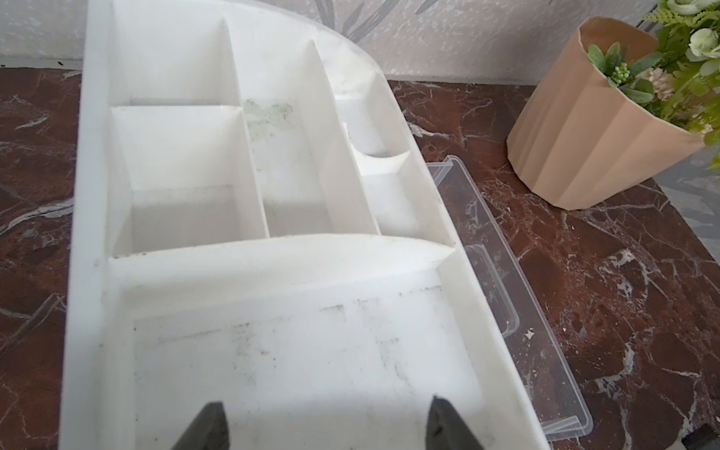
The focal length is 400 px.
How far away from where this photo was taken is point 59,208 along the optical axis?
373mm

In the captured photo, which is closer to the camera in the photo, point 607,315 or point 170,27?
point 170,27

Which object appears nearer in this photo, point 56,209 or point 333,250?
point 333,250

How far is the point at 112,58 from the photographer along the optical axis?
166 mm

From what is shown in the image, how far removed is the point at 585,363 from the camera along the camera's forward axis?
499mm

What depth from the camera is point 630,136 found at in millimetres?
476

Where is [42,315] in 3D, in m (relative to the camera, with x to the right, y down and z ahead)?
(-0.273, 0.072, 0.327)

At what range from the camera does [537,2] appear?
661mm

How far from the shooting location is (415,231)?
0.768 feet

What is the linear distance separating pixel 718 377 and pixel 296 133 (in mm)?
624

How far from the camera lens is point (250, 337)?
0.586ft

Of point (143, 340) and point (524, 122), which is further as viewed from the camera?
point (524, 122)

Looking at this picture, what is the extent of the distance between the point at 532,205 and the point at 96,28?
1.886ft

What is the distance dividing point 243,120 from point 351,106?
114mm

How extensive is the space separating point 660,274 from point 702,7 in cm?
34.6

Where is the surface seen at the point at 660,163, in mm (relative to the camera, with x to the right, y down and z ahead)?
(358, -72, 510)

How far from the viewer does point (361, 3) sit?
1.820 ft
